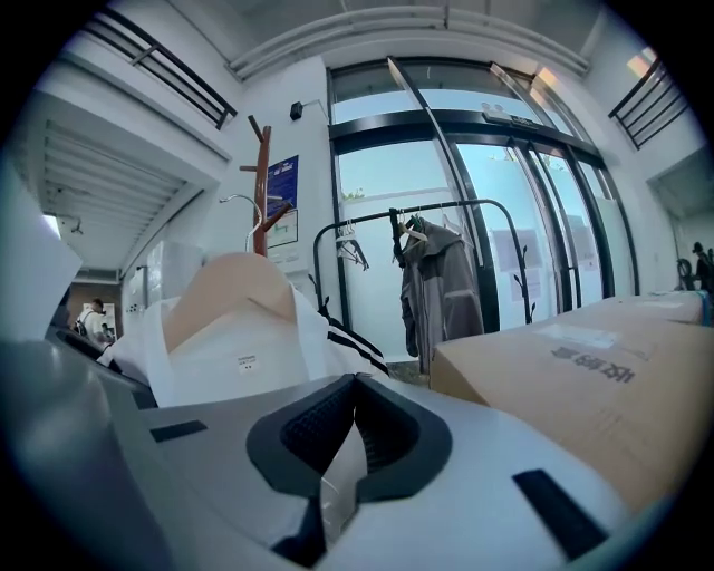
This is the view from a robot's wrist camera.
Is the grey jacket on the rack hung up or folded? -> Hung up
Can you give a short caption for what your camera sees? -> A fisheye view of a bright white-walled room with a clothes rack in front of tall glass doors and a cardboard box to the right.
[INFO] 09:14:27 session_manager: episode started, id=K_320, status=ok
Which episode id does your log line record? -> The log line records the episode id K_320.
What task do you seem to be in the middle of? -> It isn't clear from this one view, but the gripper is near a clothes rack and a cardboard box, so it may involve handling clothes or packing.
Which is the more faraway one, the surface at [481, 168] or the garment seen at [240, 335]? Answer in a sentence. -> Of the surface at [481, 168] and the garment seen at [240, 335], the one with the larger depth is the surface at [481, 168].
